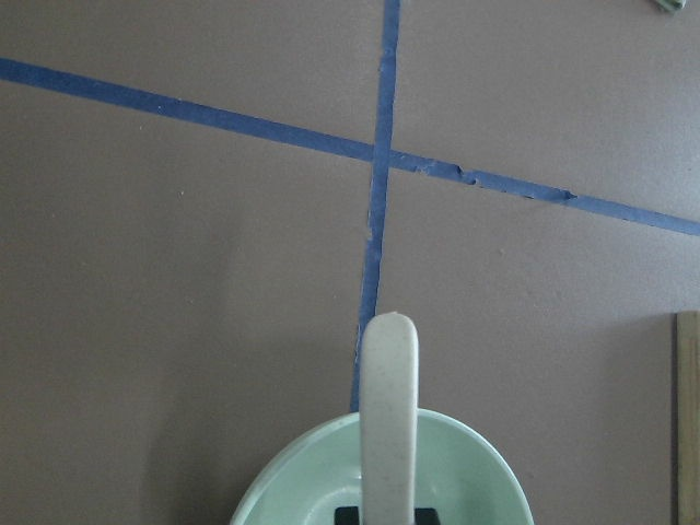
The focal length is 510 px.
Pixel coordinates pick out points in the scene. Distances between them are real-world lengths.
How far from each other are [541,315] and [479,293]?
0.044 m

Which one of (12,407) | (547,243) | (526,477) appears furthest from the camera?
(547,243)

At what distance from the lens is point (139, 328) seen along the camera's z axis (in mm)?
224

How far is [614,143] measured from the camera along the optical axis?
33.6 centimetres

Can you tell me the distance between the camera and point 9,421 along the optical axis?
204 mm

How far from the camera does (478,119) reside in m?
0.300

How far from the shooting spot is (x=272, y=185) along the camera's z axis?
0.829 ft

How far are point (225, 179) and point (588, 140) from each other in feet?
0.764

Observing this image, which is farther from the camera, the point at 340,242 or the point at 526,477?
the point at 526,477

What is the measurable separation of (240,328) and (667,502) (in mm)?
285

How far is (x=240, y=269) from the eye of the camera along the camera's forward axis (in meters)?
0.242

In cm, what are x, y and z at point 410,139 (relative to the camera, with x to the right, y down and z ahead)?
(3.3, -7.0, 28.2)

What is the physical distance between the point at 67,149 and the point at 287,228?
10.3cm

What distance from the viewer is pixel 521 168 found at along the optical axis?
306 millimetres

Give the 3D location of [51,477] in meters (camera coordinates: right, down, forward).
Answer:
(-0.122, 0.087, 0.207)

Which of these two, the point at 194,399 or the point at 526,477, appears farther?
the point at 526,477

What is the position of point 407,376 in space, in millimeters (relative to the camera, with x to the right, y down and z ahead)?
(13, 25, 114)

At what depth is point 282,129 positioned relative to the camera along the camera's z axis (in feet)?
0.845

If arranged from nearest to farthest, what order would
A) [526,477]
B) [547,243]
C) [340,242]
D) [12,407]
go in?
[12,407] < [340,242] < [526,477] < [547,243]

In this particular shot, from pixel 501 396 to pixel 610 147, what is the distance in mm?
181

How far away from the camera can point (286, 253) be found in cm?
25.1

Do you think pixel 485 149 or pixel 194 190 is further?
pixel 485 149

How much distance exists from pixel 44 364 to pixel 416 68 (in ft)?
0.781
